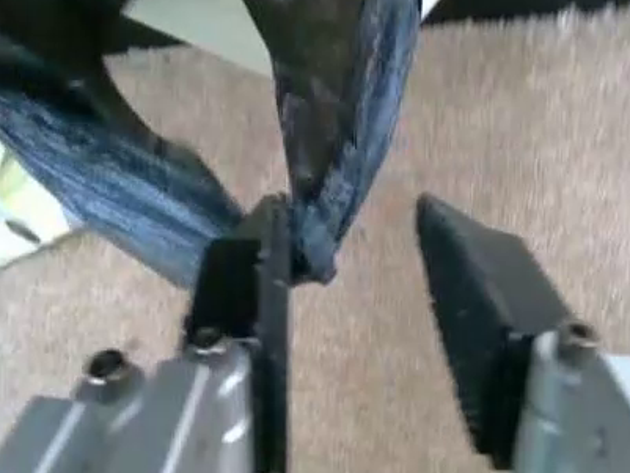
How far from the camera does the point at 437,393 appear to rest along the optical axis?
0.421m

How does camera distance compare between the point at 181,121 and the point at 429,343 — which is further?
the point at 181,121

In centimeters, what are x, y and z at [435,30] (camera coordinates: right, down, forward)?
(13.1, -16.9, 56.5)

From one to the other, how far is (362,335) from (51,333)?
332 millimetres

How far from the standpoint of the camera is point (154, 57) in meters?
0.658

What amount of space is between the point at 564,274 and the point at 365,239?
0.562 ft

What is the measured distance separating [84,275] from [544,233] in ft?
1.526

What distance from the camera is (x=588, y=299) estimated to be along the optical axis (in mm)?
426

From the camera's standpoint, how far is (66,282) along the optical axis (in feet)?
1.802

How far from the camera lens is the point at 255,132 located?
57.1cm

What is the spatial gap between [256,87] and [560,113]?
1.056ft

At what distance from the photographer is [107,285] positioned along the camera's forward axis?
53.6 cm

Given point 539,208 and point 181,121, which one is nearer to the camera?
point 539,208

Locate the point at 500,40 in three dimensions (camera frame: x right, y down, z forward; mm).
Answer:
(193, -155, 543)

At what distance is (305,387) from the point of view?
1.464 ft

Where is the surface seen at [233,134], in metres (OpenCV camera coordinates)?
(-0.095, -0.087, 0.577)

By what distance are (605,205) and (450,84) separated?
0.170m

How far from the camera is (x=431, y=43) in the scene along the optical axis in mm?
560

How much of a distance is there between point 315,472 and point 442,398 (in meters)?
0.112

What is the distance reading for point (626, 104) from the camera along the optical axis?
486 millimetres
